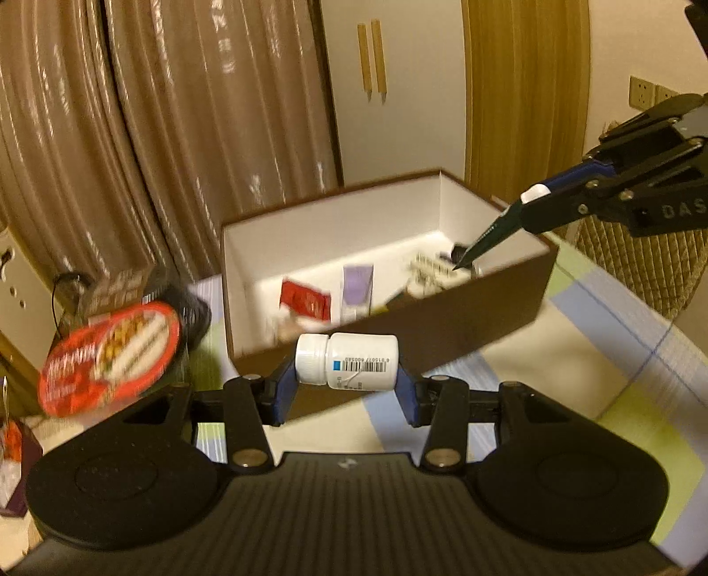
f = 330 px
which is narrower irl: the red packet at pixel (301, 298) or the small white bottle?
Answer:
small white bottle
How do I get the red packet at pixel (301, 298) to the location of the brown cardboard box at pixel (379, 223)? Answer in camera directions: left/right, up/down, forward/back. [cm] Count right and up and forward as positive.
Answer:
10.8, 11.2, 8.3
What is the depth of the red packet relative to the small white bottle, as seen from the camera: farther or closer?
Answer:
farther
